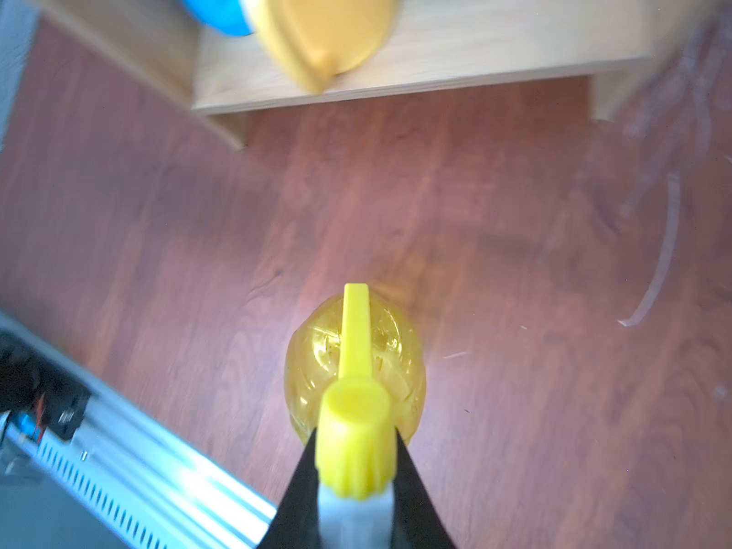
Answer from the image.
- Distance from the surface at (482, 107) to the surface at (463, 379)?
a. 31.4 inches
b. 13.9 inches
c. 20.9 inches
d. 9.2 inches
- d
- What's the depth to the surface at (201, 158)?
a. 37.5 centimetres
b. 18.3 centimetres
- a
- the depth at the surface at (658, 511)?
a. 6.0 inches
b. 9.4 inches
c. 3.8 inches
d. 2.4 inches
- b
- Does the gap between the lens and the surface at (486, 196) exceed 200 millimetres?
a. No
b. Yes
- b
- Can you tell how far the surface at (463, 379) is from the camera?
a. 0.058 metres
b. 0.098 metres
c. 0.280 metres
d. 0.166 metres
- c
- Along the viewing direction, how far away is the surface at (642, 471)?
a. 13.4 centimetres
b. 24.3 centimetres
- b
